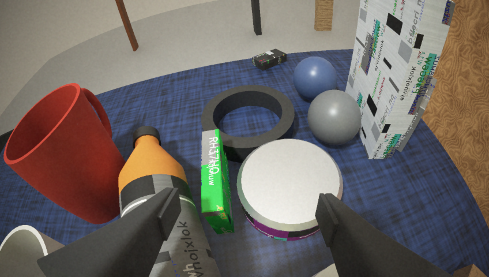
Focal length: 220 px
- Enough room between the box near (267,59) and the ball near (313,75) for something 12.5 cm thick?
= Nope.
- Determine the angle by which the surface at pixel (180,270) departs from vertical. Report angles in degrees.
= 63
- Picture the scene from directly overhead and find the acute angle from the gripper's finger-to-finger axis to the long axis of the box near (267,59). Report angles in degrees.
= 36
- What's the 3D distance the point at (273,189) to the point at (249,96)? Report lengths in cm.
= 14.2
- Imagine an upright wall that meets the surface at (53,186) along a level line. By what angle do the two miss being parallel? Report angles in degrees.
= 2
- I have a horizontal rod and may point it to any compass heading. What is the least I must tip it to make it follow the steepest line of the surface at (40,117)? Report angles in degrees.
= 89
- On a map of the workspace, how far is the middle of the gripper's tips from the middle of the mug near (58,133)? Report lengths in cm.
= 17.8
